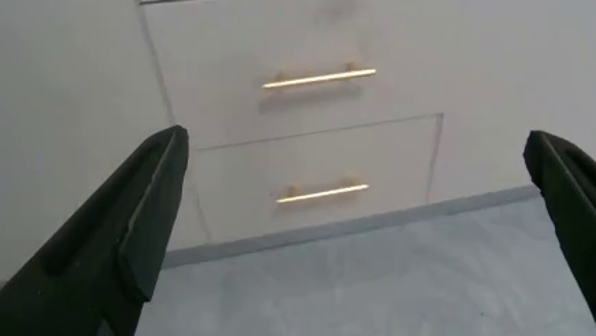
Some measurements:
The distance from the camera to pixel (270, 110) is 25.6 inches.
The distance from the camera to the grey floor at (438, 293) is 32.2 inches.
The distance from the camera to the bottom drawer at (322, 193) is 31.0 inches.
